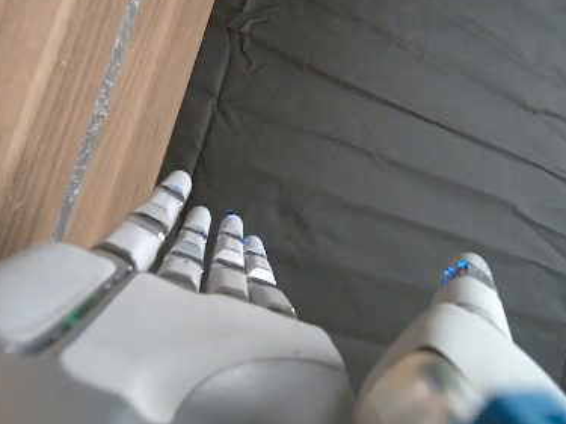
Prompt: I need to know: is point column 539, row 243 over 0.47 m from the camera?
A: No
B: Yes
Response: B

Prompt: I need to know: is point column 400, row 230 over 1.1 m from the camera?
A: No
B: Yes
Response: A

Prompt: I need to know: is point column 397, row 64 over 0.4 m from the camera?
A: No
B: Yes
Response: B

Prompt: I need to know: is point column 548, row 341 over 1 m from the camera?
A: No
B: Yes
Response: A

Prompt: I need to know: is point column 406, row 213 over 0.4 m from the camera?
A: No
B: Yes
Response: B

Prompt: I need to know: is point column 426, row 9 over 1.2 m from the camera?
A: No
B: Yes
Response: A

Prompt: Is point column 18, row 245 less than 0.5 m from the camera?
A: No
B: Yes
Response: B

